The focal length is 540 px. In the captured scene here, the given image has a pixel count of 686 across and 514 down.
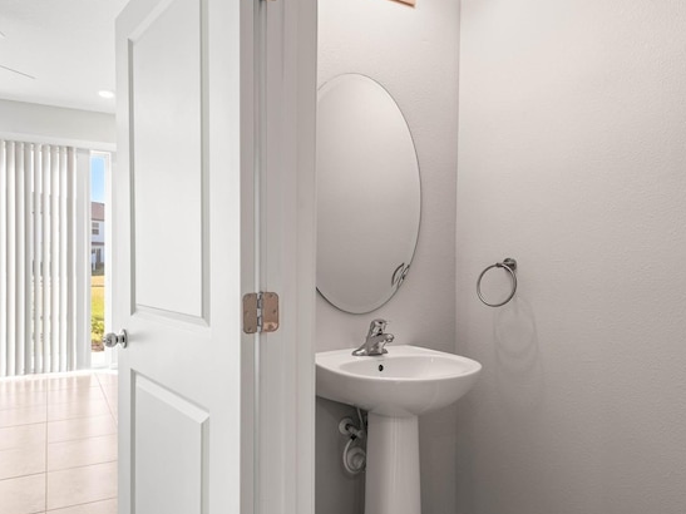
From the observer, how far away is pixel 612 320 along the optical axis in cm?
168

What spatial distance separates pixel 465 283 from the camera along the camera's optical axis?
2200 mm

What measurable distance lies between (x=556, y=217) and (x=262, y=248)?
1167mm

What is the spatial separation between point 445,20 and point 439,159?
573mm

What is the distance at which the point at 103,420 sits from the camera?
149 inches

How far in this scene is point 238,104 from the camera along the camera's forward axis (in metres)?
1.09

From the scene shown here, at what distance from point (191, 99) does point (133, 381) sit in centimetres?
91

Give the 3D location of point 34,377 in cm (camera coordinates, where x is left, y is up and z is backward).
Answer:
(294, -115, -509)

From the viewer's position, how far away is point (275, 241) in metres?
1.13

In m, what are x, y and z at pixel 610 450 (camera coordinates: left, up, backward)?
(-0.84, -0.61, -1.68)

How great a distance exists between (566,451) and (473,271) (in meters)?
0.73

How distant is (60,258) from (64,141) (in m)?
1.16

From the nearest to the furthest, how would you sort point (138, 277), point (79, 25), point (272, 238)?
point (272, 238)
point (138, 277)
point (79, 25)

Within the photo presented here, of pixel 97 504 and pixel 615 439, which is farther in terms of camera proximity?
pixel 97 504

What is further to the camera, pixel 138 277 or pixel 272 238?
pixel 138 277

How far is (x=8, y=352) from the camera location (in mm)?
5054

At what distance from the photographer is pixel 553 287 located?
73.1 inches

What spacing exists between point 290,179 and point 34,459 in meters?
2.85

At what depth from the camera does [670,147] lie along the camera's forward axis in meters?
1.53

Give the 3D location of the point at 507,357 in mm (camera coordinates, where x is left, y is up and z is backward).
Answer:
(-622, -382, -2032)

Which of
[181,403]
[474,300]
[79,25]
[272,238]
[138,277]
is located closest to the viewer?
[272,238]

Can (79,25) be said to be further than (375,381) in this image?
Yes

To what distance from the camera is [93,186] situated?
5.59m
